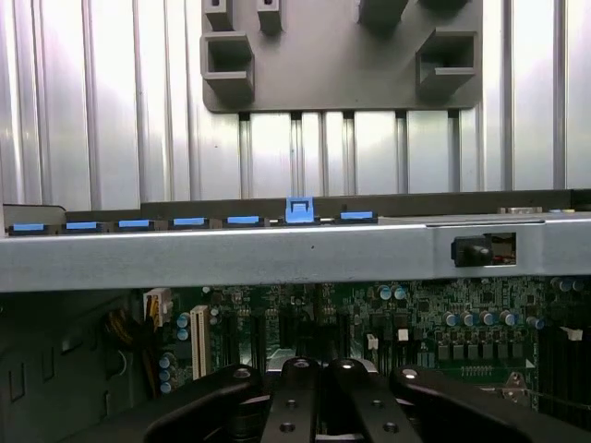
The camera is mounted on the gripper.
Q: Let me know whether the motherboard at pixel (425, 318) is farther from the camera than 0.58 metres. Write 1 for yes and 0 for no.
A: 0
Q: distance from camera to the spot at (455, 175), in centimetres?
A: ~27.5 centimetres
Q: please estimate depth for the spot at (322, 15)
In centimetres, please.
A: ~27.0 centimetres
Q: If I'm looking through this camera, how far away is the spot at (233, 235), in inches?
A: ~4.4 inches
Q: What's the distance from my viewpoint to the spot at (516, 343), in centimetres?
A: ~25.2 centimetres
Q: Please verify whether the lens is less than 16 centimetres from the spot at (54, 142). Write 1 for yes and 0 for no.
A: 0
